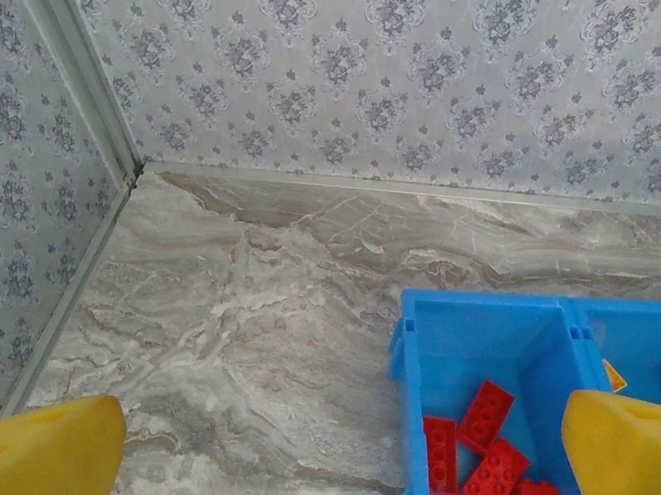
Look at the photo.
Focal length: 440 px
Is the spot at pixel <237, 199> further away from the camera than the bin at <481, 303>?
Yes

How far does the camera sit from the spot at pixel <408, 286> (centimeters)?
Roughly 52.7 centimeters from the viewpoint.

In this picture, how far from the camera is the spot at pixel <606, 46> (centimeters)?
About 47.6 centimeters from the camera.

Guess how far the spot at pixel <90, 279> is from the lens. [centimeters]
Looks like 52.3 centimeters.

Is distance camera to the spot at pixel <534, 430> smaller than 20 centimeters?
No

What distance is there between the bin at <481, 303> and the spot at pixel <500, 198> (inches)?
About 11.4 inches apart.

